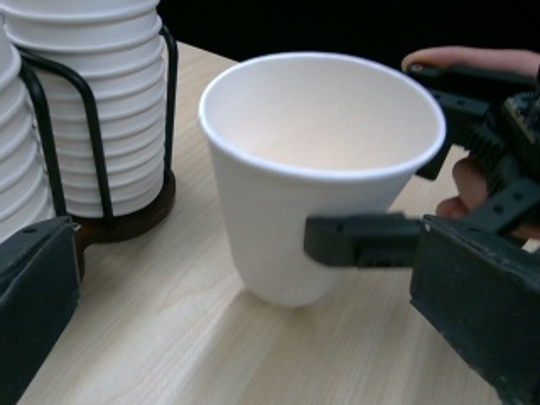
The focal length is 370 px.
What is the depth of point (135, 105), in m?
0.22
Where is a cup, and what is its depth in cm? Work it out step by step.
Position in the image: (324, 125)
Edge pixels: (230, 239), (367, 60)
Size in the image = sqrt((367 - 230)^2 + (239 - 60)^2) = 225 px
Actual size ≈ 10.5 cm
Distance from the camera = focal length * actual size / size in the image = 370 * 10.5 / 225 = 17.3 cm
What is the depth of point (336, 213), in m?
0.14
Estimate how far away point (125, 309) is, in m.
0.23
